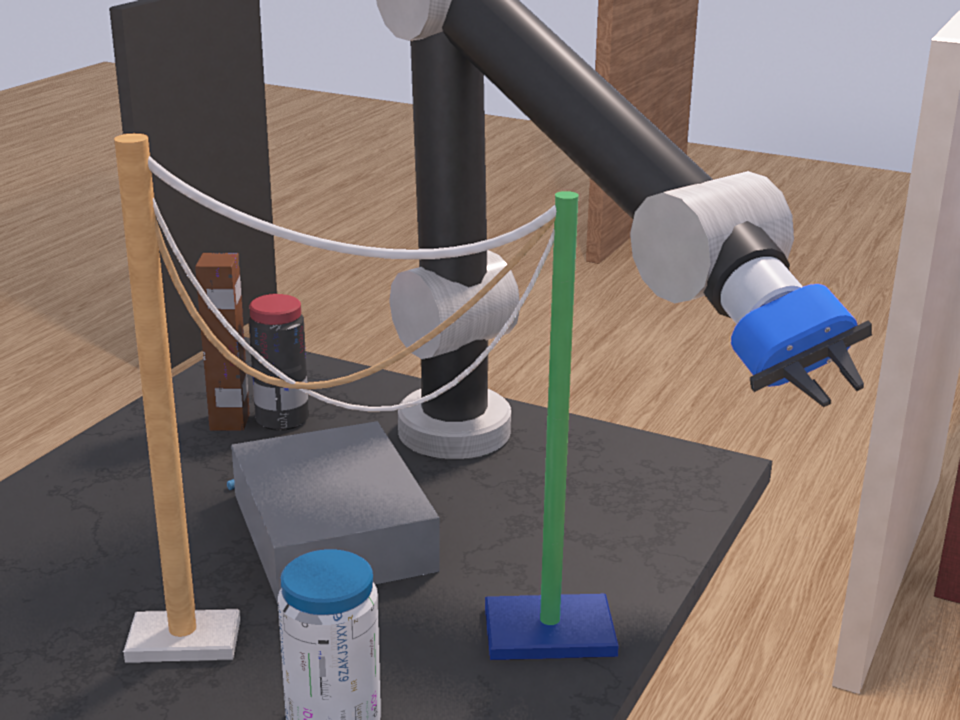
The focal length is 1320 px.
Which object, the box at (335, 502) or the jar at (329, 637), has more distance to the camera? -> The box
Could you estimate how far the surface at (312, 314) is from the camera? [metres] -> 4.04 metres
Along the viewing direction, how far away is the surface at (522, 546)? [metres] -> 1.29 metres
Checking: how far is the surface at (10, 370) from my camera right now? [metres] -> 3.66 metres
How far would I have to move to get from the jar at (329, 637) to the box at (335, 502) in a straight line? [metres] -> 0.28 metres
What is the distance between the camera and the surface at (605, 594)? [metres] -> 1.20 metres
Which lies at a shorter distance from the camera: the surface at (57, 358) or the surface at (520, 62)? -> The surface at (520, 62)
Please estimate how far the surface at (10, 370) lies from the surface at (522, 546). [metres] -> 2.73 metres
